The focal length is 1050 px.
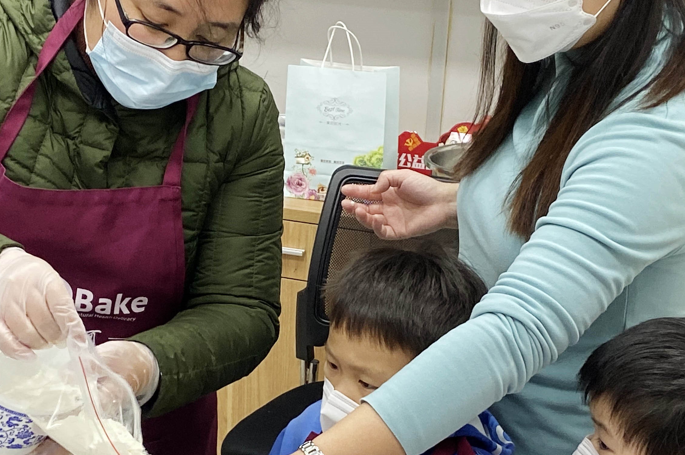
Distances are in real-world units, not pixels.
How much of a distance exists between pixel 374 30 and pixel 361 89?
301 mm

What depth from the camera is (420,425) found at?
1034 mm

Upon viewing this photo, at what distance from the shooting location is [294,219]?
259 centimetres

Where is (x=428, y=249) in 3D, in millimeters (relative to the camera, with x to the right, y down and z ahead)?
(115, 29, 1418)

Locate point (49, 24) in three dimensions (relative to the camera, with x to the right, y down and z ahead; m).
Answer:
(-0.39, -0.27, 1.38)

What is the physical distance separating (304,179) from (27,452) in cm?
161

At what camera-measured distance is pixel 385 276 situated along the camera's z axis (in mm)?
1339

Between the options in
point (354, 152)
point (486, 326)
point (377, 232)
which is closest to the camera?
point (486, 326)

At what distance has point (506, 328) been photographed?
105 cm

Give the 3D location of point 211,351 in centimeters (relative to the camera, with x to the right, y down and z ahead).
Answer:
(-17, 16, 138)

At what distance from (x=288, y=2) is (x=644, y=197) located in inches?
75.0

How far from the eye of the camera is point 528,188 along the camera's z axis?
47.7 inches

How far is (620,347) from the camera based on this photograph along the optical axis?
1160 millimetres

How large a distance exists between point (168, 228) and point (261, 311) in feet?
0.60

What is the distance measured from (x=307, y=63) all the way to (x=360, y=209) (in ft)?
4.02

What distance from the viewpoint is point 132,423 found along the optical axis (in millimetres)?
1140

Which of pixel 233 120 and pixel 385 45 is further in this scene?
pixel 385 45

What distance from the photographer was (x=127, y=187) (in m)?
1.40

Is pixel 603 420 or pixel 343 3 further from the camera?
pixel 343 3

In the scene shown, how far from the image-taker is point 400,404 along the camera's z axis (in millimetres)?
1036

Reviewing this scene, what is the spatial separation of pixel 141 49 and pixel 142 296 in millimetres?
338

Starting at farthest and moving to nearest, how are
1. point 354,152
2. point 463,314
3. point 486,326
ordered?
1. point 354,152
2. point 463,314
3. point 486,326

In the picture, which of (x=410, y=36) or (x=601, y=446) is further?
(x=410, y=36)
